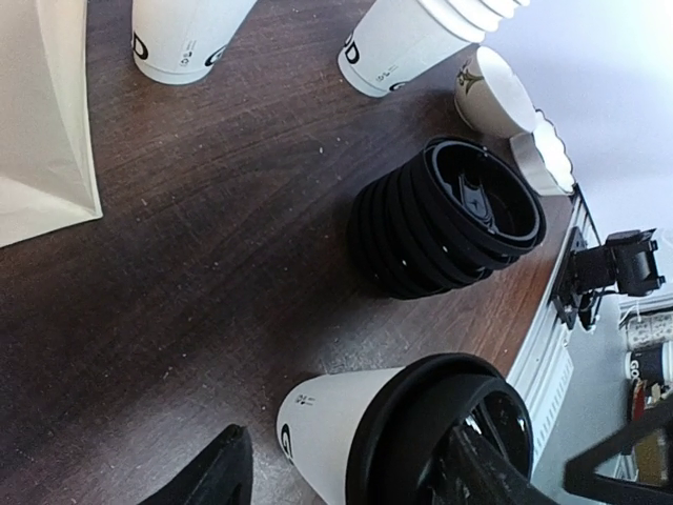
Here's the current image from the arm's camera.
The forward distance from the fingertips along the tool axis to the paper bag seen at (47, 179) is 4.9 cm.
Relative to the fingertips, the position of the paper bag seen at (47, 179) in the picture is higher.
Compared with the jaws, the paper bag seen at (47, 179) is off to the left.
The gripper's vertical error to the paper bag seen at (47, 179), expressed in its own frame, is 7.4 cm up.
